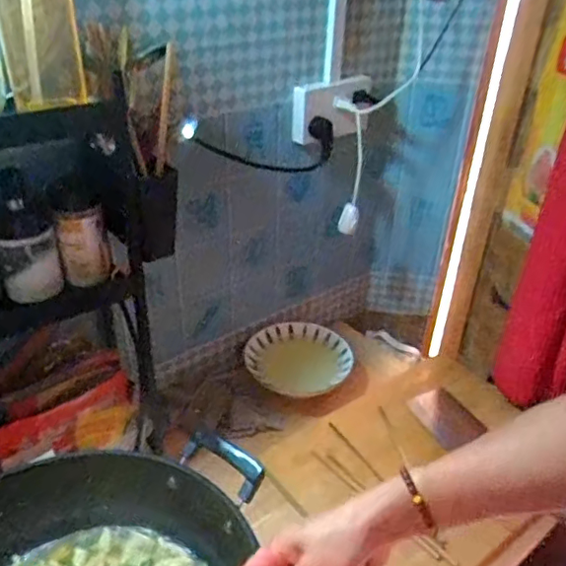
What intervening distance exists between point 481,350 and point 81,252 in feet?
3.30

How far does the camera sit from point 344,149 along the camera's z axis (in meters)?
1.03

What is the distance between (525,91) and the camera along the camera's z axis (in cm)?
100.1

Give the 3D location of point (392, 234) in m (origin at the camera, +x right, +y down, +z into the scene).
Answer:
(0.243, -0.108, 1.239)

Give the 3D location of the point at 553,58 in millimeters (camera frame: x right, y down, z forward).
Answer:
(445, -369, 922)

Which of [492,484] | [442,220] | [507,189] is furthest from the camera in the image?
[442,220]

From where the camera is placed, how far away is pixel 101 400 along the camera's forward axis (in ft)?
2.55

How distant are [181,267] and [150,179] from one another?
35.2 cm

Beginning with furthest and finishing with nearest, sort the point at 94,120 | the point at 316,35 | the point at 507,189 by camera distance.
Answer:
the point at 507,189, the point at 316,35, the point at 94,120

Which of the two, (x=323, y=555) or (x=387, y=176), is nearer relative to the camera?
(x=323, y=555)

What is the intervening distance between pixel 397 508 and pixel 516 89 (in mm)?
823

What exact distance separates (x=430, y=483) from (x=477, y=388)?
680 mm

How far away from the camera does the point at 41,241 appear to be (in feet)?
2.14

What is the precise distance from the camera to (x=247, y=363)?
1.05 m

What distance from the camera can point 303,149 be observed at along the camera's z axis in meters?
0.99

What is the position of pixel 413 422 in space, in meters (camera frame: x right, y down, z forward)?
(0.227, 0.243, 0.976)

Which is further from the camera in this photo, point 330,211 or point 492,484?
point 330,211

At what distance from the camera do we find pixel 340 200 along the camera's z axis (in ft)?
3.62

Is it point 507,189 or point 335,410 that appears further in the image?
point 507,189

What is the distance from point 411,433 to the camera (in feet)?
3.13

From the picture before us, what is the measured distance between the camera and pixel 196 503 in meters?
0.63

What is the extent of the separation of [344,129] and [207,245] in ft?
1.06

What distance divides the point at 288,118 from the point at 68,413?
0.59 m
